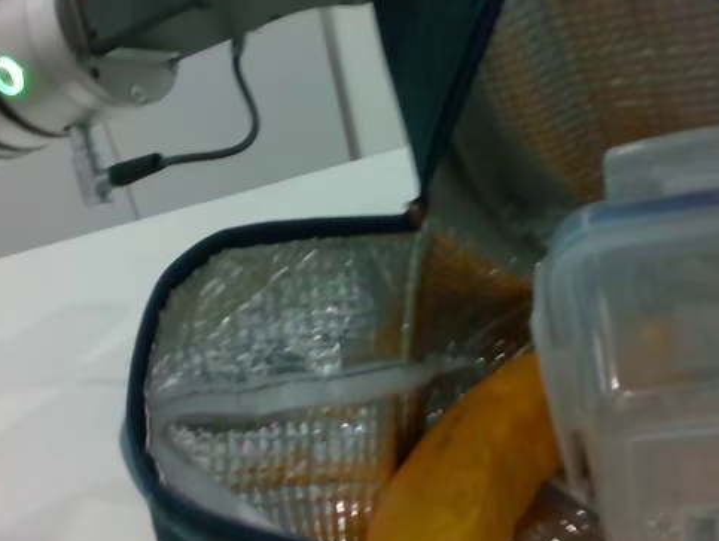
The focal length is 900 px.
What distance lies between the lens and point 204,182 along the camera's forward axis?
56.00 inches

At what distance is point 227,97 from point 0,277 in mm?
746

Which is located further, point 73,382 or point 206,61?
point 206,61

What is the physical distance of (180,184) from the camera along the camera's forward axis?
141.5 cm

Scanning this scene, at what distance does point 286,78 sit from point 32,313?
83.6cm

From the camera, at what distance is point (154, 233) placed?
0.71 m

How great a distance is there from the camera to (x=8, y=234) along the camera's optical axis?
1.40 meters

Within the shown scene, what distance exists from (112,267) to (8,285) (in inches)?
2.93

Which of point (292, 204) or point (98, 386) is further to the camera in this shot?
point (292, 204)

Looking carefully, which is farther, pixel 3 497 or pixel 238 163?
pixel 238 163

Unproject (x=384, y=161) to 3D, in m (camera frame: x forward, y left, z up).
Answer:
(0.777, -0.022, 0.094)

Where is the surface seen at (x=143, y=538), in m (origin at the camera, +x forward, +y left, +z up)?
(0.397, 0.094, -0.117)

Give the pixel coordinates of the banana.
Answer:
(471, 489)

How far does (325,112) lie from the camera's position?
141.4 centimetres

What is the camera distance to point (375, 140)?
1378mm

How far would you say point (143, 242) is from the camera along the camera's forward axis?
0.70 meters

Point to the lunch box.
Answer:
[701, 365]

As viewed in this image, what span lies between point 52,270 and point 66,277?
2.4 centimetres

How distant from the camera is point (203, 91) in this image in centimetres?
135.9
